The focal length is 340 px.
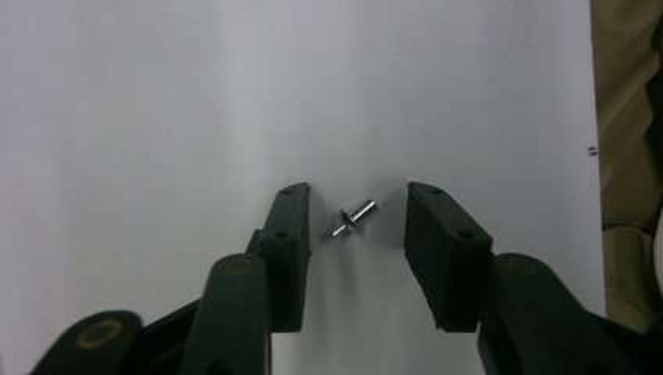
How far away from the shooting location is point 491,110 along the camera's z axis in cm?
11.0

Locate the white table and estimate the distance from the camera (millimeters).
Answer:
[155, 117], 108 millimeters

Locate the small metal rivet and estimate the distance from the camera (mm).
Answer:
(352,219), 107 mm

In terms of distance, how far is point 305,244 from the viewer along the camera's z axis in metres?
0.08

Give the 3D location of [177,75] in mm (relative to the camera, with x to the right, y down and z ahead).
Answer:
(-49, -36, 108)

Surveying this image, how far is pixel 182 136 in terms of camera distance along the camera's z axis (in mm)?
109

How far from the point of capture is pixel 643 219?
15.9 centimetres

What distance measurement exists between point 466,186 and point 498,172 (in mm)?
11

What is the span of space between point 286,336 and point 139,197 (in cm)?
6.6

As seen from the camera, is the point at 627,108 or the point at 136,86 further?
the point at 627,108

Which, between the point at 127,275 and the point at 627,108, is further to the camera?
the point at 627,108

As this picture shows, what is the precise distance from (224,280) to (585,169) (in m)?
0.12

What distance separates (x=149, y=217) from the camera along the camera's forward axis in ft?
0.36

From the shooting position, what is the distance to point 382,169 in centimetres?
11.0

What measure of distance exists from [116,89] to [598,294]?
17.2 cm

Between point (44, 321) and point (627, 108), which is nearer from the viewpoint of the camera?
point (44, 321)

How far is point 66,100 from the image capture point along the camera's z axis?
0.11 m

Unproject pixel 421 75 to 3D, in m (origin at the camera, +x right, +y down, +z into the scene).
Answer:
(0.029, -0.036, 0.108)

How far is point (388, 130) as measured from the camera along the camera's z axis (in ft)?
0.36
